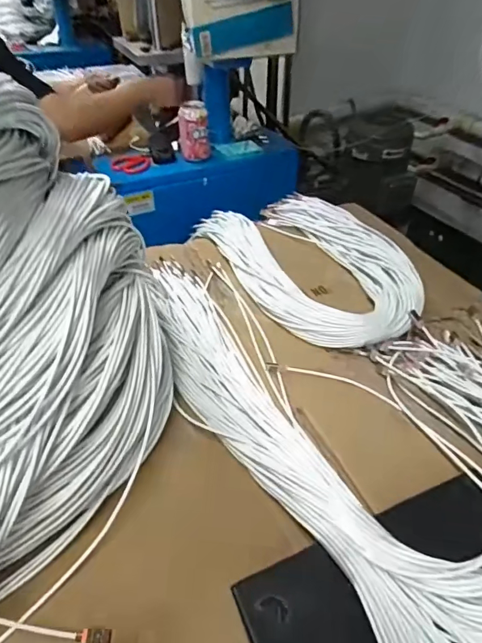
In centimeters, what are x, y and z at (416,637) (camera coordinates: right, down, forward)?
(12.2, 21.9, 30.7)

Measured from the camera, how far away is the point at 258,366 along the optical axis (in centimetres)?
56.7

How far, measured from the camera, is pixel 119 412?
0.39 m

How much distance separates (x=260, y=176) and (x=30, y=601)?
92.3 cm

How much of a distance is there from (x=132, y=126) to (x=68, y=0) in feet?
4.20

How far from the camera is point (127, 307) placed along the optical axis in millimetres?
413

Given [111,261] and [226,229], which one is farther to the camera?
[226,229]

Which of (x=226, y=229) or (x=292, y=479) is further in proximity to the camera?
(x=226, y=229)

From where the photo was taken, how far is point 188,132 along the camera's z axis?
0.95 metres

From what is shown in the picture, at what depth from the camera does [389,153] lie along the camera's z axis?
4.753ft

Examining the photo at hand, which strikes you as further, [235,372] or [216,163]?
[216,163]

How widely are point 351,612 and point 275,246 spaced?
595mm

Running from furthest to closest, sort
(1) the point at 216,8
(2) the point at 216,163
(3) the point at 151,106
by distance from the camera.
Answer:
(3) the point at 151,106, (2) the point at 216,163, (1) the point at 216,8

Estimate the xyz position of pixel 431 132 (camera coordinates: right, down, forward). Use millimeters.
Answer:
(828, -821, 1927)

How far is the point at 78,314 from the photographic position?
342 mm

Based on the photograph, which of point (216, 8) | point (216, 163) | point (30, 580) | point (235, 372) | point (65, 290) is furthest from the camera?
point (216, 163)

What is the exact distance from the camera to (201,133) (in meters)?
0.96

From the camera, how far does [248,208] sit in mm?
1086

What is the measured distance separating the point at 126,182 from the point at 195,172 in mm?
158

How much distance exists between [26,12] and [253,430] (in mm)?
2646

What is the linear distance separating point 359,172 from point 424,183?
1104mm

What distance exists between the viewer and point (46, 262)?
12.94 inches

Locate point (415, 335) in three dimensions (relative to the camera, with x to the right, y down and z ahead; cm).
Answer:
(24.4, 2.0, 61.8)
